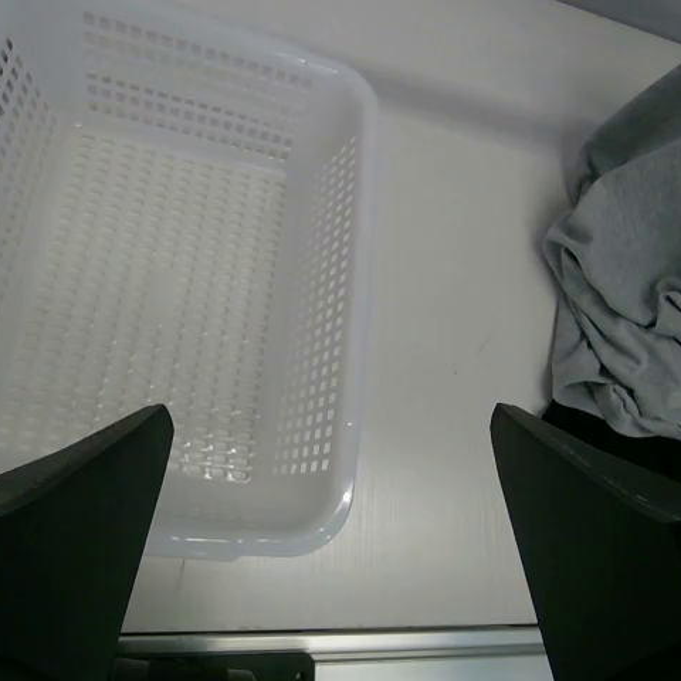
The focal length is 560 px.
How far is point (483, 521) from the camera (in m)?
0.46
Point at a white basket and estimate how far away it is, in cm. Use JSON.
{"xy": [131, 227], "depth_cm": 43.4}
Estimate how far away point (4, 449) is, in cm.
36.5
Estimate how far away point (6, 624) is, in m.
0.08
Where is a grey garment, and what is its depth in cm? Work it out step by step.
Pixel: (670, 240)
Opposite edges: (664, 77), (664, 436)
Span in the image = 436 - 77 = 359 px
Physical span ≈ 33.6 cm
Depth = focal length · physical span / span in the image = 560 · 33.6 / 359 = 52.4 cm
